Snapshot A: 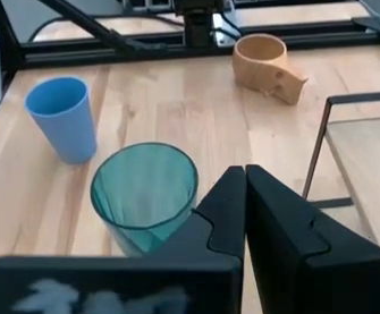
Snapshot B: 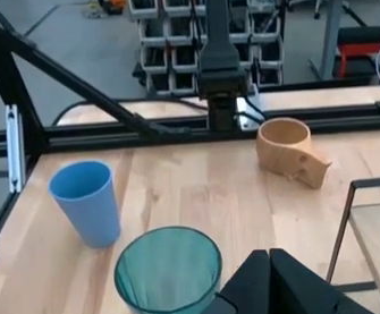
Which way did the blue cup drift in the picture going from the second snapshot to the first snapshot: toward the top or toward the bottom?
toward the top

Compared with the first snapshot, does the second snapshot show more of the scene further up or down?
up

